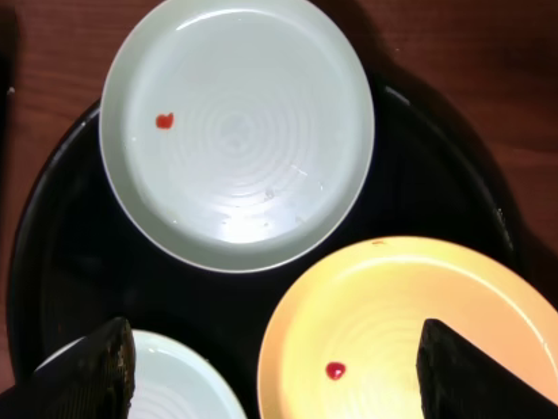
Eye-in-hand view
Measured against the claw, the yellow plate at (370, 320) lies right.
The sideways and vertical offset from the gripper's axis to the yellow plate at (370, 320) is 6.2cm right and 11.6cm down.
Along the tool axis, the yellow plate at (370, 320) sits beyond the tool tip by 14.9cm.
